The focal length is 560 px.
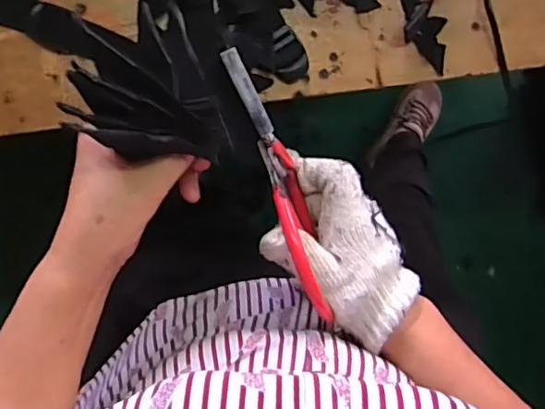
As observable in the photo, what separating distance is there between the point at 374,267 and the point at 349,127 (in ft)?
2.779

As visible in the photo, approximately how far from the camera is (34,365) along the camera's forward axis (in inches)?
13.48

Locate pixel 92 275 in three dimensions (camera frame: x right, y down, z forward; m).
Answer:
(-0.111, 0.044, 0.348)

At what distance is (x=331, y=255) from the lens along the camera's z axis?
385 mm

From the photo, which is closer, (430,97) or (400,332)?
(400,332)

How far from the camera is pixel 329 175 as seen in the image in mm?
393

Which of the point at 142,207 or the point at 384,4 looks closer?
the point at 142,207

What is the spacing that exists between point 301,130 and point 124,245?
863 mm

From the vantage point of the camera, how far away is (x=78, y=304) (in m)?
0.355

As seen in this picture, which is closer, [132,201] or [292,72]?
[132,201]

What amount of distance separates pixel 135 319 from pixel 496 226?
94.4cm

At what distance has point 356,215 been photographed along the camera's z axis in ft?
1.271

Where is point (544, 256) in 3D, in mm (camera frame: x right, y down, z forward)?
(579, 111, 1199)

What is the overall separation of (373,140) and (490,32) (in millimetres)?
730

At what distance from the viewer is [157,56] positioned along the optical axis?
0.458 meters

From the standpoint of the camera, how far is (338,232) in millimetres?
388

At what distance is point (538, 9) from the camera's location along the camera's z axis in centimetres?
48.2

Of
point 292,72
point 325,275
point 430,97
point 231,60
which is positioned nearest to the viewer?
point 231,60

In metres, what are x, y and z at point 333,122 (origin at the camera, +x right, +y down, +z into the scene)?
(0.128, -0.172, 1.188)

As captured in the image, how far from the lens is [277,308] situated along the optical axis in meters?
0.442

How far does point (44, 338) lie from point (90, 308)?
0.035 metres

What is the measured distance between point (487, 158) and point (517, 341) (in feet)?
1.273

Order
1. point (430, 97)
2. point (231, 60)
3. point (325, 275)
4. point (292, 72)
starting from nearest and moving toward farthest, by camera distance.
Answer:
point (231, 60) < point (325, 275) < point (292, 72) < point (430, 97)
